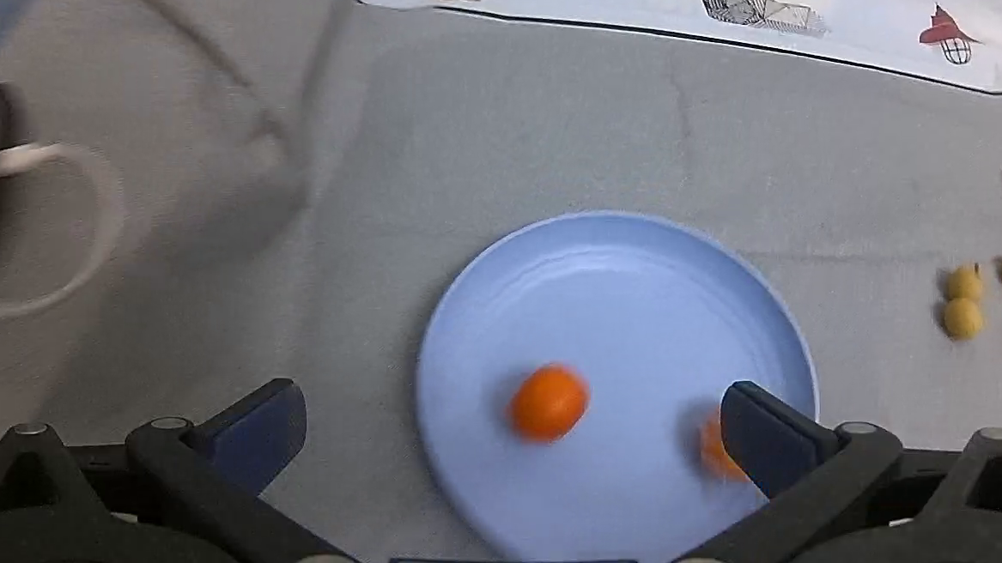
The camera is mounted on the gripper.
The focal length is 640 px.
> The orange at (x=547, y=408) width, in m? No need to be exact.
0.03
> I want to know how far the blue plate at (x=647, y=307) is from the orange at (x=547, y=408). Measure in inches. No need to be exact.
3
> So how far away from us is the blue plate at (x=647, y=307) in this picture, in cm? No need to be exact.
33
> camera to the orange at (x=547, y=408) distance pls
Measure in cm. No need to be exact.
28
